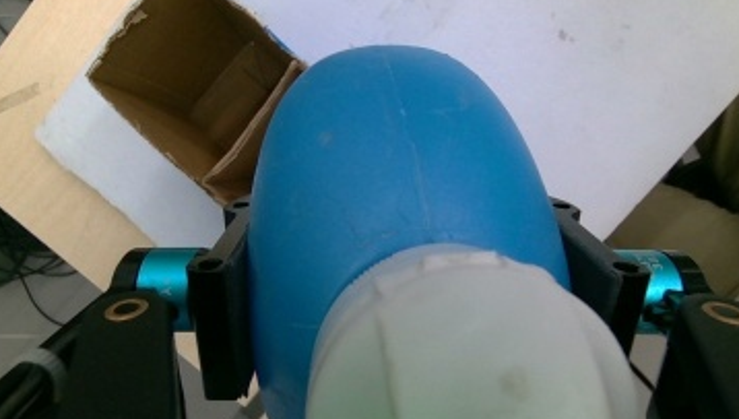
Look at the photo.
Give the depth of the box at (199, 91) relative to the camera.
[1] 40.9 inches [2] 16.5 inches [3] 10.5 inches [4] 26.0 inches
[2] 16.5 inches
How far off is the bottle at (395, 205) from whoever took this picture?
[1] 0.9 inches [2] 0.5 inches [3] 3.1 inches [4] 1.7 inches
[3] 3.1 inches
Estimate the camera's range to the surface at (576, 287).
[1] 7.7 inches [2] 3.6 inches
[2] 3.6 inches
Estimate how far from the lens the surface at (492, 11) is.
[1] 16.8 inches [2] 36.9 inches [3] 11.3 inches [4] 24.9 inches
[1] 16.8 inches
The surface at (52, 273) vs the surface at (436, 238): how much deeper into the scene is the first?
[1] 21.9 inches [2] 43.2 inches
[2] 43.2 inches
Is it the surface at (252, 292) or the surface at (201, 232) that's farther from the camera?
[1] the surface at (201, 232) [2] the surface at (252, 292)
[1] the surface at (201, 232)
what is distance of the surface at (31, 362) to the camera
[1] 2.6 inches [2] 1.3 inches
[1] 2.6 inches
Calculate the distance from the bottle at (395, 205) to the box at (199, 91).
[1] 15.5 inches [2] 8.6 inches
[1] 15.5 inches
